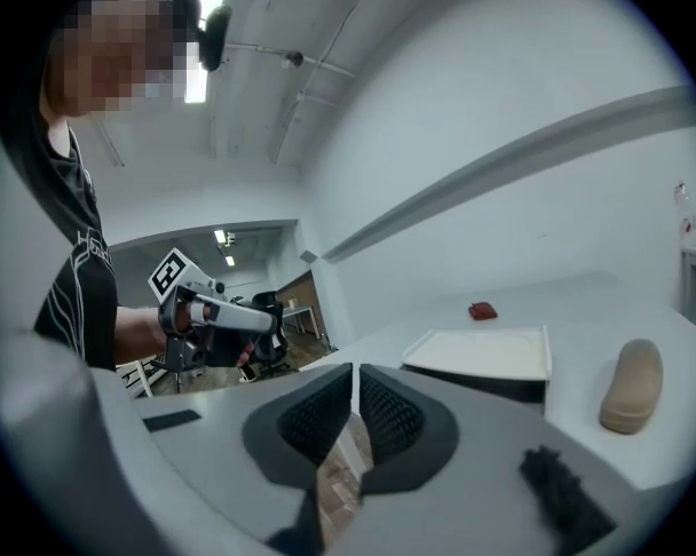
The estimated depth of the surface at column 432, row 174 from the camera is 0.92 m.
The z-distance from the camera to the surface at column 262, row 277 is 5.30 m.
Between the surface at column 292, row 208 and the surface at column 302, row 347, the greater distance from the camera belongs to the surface at column 302, row 347.
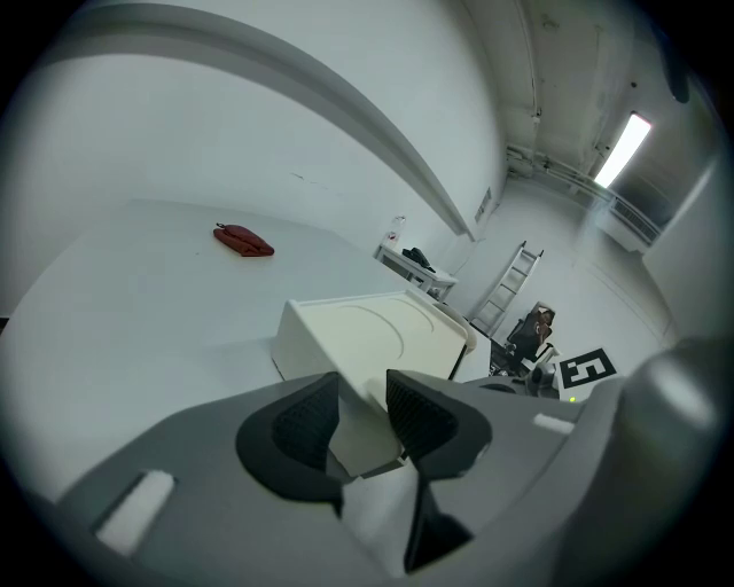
The estimated depth of the surface at column 430, row 274 from the camera is 1.22 m.
The z-distance from the camera to the surface at column 436, row 219 is 1.86 m.
Between the surface at column 359, row 330 and the surface at column 264, row 179, the greater distance from the camera belongs to the surface at column 264, row 179.
